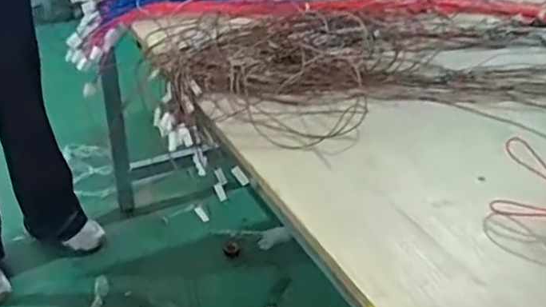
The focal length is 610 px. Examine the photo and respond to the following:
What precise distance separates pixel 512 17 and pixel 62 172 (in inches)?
42.67

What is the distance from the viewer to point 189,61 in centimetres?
92.2

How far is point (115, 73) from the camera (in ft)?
5.077

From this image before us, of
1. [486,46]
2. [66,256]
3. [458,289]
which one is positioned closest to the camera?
[458,289]

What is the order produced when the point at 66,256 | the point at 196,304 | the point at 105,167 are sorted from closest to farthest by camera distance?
the point at 196,304
the point at 66,256
the point at 105,167

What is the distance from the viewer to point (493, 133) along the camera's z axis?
2.767 feet

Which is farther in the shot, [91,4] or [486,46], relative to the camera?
[91,4]

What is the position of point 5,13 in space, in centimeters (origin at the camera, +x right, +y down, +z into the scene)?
(-56.4, -28.9, 128.0)

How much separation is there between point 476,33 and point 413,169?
1.419 ft

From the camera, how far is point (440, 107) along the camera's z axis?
0.897 metres

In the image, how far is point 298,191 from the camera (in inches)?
27.16

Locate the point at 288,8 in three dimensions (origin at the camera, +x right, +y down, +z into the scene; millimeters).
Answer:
(24, -244, 1081)

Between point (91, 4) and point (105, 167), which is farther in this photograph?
point (105, 167)

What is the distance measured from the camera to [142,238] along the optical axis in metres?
1.656

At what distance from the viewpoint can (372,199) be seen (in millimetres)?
703

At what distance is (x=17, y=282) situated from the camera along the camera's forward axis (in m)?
1.477

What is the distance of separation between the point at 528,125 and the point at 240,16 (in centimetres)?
49.5

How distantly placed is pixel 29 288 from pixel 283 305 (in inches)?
25.57

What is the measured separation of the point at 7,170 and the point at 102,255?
346mm

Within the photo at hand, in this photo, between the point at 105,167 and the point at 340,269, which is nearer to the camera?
the point at 340,269

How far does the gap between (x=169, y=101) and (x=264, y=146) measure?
19.2 centimetres

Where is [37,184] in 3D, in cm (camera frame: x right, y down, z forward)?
(-59.5, 7.9, 150.2)

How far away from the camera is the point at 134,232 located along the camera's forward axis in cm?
165.4
